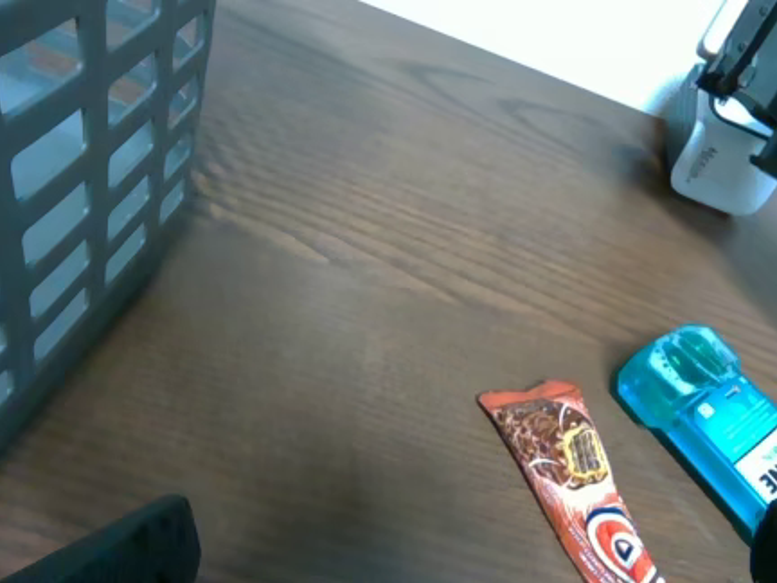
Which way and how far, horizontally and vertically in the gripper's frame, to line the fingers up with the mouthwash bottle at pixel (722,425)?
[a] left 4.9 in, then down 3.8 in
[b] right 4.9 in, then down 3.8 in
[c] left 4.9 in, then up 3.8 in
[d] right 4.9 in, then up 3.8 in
b
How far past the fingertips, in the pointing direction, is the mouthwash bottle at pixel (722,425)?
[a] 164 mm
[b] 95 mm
a
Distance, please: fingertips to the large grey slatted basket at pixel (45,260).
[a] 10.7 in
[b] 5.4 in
b
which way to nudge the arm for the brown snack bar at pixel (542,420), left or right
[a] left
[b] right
b
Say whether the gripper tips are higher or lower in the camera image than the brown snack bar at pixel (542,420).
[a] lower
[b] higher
a
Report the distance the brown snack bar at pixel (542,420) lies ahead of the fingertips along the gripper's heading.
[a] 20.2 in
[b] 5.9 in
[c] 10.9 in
b
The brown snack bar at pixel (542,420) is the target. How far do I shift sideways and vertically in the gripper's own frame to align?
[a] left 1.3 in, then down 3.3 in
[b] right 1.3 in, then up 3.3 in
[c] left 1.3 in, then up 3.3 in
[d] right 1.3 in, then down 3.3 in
d
